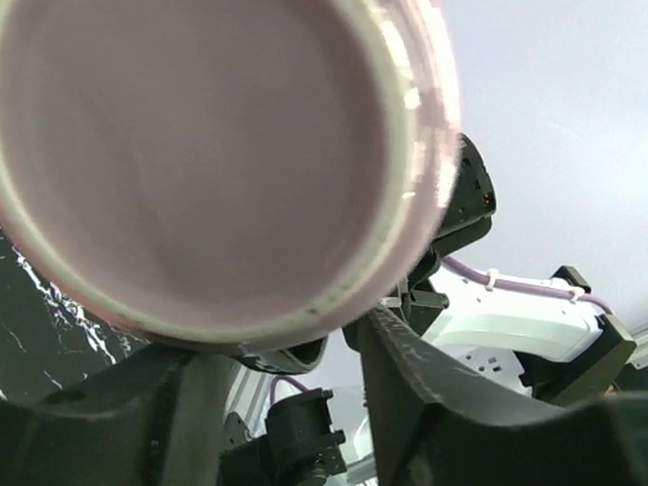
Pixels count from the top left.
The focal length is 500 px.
Which is closer to where the photo was taken from, point (307,381) or point (329,324)?

point (329,324)

How far does point (216,205) lie from the point of view of this shot, in cm? Roughly is fine.

8 cm

Is point (350,475) nearer the camera than point (226,25), or is it the reverse?

point (226,25)

How far away does point (643,133) sit from the point where this was shot, in cm? Roughly is fine.

72 cm

In this image, is point (559,134) over 30 cm away from the camera?

yes

